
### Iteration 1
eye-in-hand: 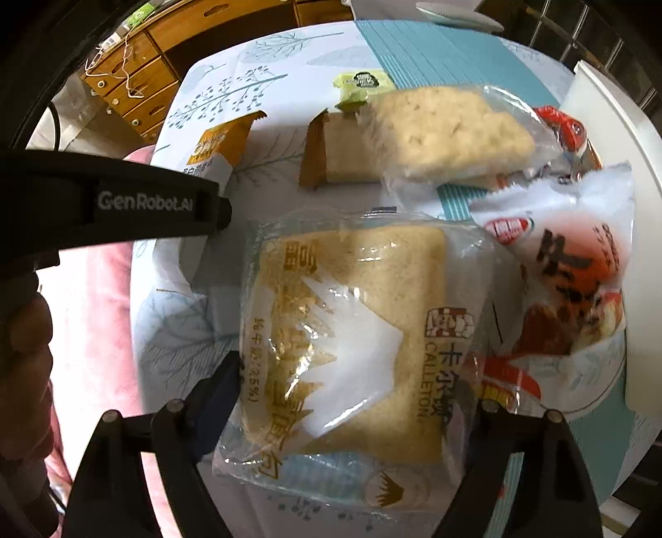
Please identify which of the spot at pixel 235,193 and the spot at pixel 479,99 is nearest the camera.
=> The closer one is the spot at pixel 479,99.
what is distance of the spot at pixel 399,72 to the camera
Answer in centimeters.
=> Approximately 17 cm.
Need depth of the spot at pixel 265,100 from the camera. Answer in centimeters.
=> 17 cm.
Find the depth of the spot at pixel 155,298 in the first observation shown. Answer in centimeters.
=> Close to 15 cm.
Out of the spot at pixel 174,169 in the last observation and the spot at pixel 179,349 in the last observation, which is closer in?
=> Pretty sure it's the spot at pixel 179,349 in the last observation.

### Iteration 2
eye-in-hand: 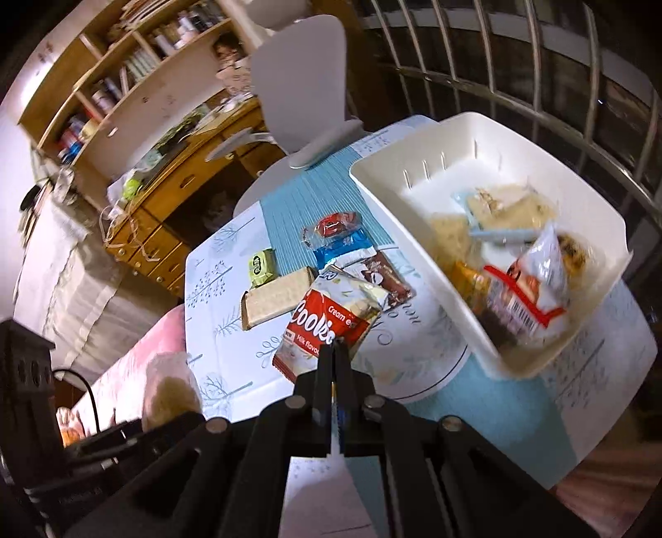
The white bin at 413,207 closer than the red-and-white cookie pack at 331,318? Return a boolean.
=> false
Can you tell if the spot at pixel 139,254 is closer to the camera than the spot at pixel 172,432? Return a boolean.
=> false
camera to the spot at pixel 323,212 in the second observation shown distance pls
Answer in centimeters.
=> That's 43 cm.
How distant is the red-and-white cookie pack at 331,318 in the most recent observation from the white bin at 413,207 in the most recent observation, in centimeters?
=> The distance is about 28 cm.
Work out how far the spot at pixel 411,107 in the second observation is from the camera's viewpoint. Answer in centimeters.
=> Its depth is about 67 cm.
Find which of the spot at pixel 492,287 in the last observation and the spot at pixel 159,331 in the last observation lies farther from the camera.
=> The spot at pixel 159,331 in the last observation is more distant.
